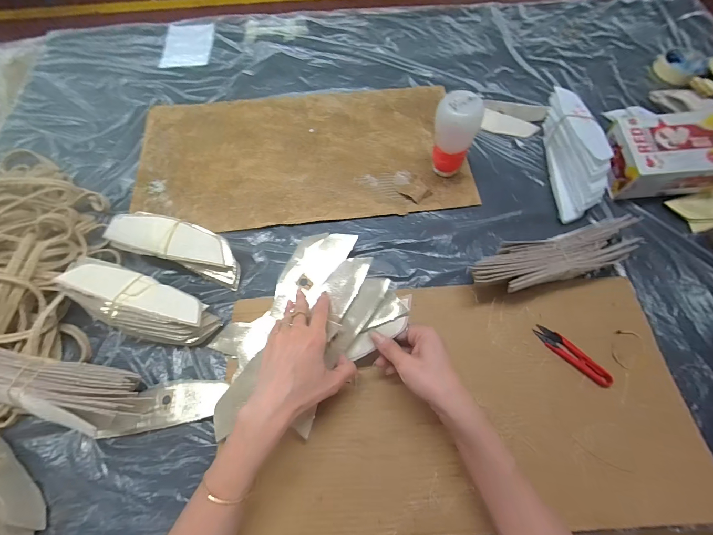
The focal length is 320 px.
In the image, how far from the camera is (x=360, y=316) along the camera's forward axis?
394mm

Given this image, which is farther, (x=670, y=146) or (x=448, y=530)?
(x=670, y=146)

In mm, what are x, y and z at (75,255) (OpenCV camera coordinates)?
(-403, -17, 454)

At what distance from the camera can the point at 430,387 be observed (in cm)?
32.9

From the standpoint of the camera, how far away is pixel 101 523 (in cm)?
35.5

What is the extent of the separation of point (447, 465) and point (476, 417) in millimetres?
94

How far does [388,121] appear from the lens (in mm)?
593

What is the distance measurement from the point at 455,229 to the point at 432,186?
84 mm

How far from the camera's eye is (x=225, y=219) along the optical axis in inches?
20.15

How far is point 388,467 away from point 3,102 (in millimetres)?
1000

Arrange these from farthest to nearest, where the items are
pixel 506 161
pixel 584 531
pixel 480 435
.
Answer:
pixel 506 161 → pixel 584 531 → pixel 480 435

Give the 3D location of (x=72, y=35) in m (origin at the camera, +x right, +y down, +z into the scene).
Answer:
(-0.625, -0.510, 0.698)

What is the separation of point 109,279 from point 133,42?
589 mm

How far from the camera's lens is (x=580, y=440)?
37.5 cm

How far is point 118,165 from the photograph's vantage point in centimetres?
55.0

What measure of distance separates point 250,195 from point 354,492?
0.449m

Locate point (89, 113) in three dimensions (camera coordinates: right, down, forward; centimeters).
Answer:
(-51.2, -29.6, 60.8)

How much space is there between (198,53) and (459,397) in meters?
0.829

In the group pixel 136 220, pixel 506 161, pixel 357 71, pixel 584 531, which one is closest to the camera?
pixel 584 531

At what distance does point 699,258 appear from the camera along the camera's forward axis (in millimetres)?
481

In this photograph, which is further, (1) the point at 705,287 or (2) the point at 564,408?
(1) the point at 705,287

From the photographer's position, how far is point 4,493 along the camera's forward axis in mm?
335
